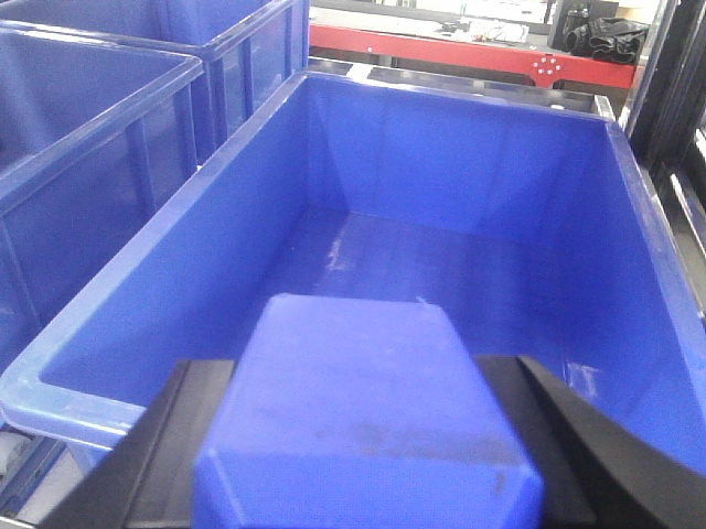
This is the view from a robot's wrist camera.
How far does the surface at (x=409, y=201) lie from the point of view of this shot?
0.66 m
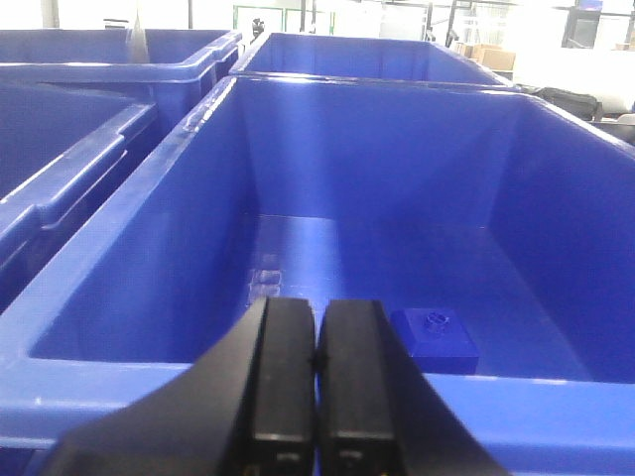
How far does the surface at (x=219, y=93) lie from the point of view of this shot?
0.47 m
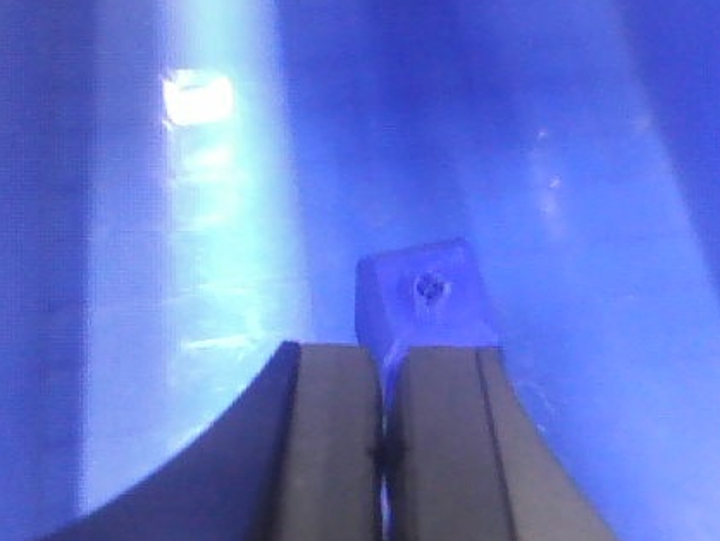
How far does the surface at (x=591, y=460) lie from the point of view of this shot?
0.36 m
